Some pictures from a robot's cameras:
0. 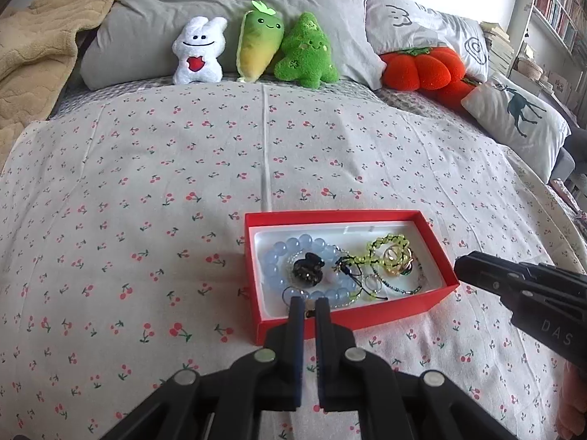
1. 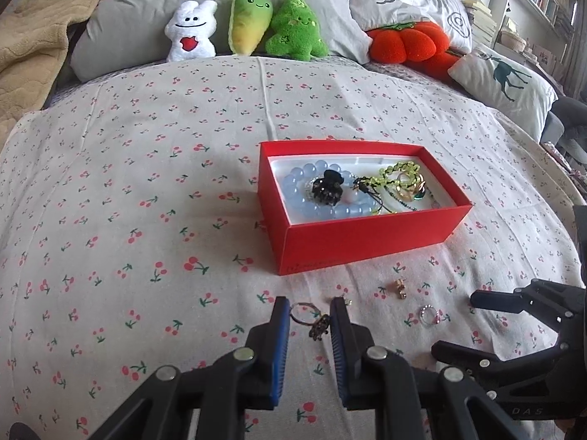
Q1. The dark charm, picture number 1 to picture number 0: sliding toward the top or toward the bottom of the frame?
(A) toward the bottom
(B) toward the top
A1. (A)

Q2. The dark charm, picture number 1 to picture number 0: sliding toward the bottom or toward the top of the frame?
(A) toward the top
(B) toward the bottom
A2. (B)

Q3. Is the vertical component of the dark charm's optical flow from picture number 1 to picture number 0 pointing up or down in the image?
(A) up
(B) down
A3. (B)

